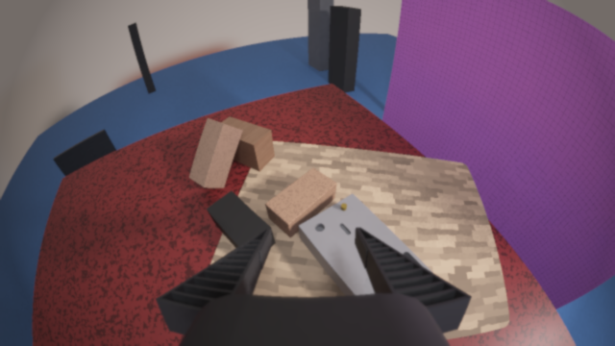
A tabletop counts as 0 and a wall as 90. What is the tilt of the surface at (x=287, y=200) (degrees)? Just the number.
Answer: 0
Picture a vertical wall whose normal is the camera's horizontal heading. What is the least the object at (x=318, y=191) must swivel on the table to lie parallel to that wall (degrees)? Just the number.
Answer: 46
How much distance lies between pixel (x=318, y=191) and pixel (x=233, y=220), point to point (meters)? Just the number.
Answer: 0.121
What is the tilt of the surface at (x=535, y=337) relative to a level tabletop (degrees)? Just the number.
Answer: 0
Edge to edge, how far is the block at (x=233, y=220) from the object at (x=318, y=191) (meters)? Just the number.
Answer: 0.019
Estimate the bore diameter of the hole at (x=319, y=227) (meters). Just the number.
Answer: 0.012
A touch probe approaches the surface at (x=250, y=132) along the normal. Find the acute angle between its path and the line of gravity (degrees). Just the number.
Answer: 0
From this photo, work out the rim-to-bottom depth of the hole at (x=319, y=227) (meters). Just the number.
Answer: 0.009
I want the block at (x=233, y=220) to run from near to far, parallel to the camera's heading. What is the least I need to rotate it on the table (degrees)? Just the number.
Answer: 47
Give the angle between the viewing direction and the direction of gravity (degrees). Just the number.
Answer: 44
